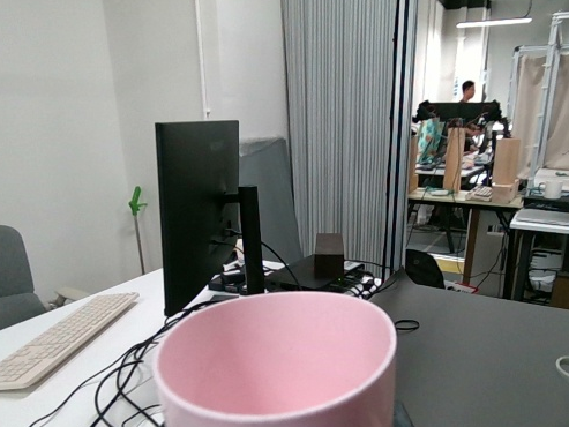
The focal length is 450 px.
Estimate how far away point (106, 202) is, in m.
2.468
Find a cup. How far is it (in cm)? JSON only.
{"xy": [276, 382], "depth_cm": 15.3}
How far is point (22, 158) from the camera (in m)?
2.069
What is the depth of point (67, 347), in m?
0.933
